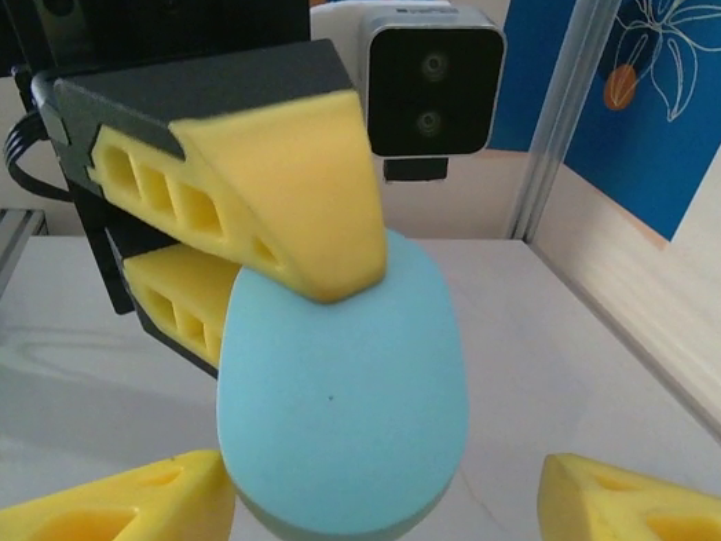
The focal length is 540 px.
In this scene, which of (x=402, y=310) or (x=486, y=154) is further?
(x=486, y=154)

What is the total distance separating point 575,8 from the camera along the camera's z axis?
73.7 centimetres

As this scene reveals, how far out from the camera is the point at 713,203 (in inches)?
22.96

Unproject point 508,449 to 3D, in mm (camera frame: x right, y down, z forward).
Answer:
(137, 165, 490)

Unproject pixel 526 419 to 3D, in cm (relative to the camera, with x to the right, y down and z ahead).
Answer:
(16.5, 14.8, 52.7)

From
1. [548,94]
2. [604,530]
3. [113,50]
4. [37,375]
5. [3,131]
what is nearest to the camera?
[604,530]

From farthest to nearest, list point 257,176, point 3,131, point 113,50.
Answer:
1. point 3,131
2. point 113,50
3. point 257,176

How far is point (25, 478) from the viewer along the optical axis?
40.0cm

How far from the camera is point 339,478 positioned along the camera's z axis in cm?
7.7

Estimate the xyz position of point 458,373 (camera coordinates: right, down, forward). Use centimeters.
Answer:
(1.6, 1.7, 8.8)

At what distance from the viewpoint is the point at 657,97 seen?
0.659 m

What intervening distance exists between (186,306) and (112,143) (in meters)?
0.037

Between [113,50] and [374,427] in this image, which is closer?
[374,427]

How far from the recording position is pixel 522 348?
2.049 feet

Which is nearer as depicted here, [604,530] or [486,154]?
[604,530]

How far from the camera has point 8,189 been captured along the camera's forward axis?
2.308 ft

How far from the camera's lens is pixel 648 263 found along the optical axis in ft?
2.192

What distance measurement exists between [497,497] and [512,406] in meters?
0.117

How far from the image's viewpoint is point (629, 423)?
1.780 feet

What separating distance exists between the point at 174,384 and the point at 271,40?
422 mm

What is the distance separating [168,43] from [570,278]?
773 mm

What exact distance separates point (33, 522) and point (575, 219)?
828 millimetres
